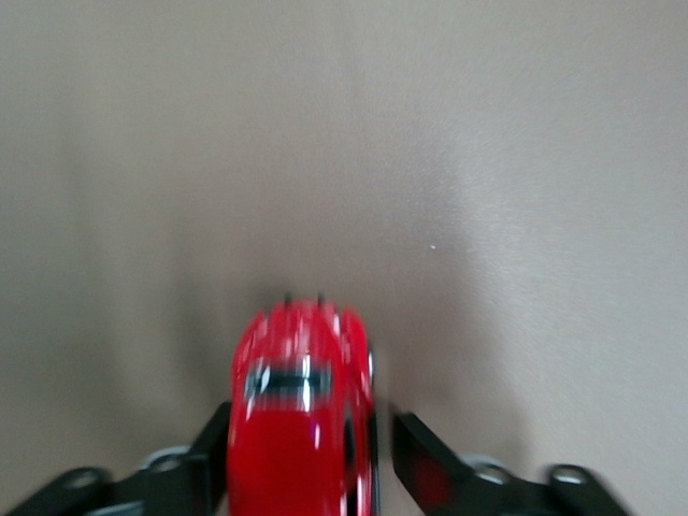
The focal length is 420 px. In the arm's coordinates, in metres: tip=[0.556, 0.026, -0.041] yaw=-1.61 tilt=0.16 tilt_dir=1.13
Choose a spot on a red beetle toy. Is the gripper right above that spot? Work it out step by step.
Red beetle toy: pixel (302, 443)
Going straight down, the gripper lands at: (321, 420)
Gap right in the picture: about 0.007 m (as if seen from straight overhead; perspective puts the point's pixel left of the landing spot)
Gap up in the picture: about 0.017 m (as if seen from straight overhead; perspective puts the point's pixel below the landing spot)
Picture right, in the arm's axes = (cos(yaw), sin(yaw)) = (cos(-1.61), sin(-1.61)) = (-0.039, -0.999)
Picture up, in the arm's axes = (-sin(yaw), cos(yaw)) = (0.999, -0.039)
Move = gap right * picture right + gap up * picture up = 0.007 * (-0.039, -0.999) + 0.017 * (0.999, -0.039) = (0.017, -0.008) m
Goal = tip + move = (0.556, 0.026) + (0.017, -0.008) = (0.573, 0.018) m
Distance to move = sqrt(0.017^2 + (-0.008)^2) = 0.019 m
Lined up (within 0.02 m)? 0.019 < 0.02, so yes
